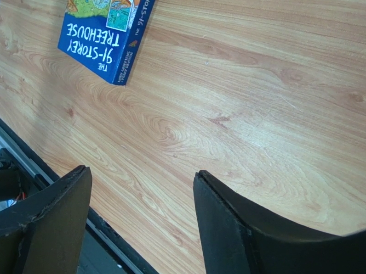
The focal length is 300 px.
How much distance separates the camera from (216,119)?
303 mm

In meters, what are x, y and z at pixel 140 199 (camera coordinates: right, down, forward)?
(-0.055, 0.080, 0.371)

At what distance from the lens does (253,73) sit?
0.278 m

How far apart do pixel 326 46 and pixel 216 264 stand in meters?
0.203

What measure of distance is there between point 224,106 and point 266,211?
0.210 meters

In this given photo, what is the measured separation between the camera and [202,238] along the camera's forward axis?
0.420 feet

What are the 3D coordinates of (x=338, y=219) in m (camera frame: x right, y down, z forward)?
(0.119, 0.064, 0.245)

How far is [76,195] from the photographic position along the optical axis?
118mm

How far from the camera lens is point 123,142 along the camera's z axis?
0.385 m

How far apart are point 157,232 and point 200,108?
16.0 centimetres

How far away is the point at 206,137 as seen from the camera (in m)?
0.310

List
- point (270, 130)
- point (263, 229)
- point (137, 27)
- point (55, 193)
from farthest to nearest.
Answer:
point (137, 27) > point (270, 130) > point (55, 193) > point (263, 229)

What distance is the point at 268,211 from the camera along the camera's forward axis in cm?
9.4

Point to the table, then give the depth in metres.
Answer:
(300,114), 0.257 metres

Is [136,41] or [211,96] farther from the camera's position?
[136,41]

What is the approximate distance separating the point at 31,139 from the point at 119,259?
296 mm

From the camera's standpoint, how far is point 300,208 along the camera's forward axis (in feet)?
0.858

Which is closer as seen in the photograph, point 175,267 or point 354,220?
point 354,220
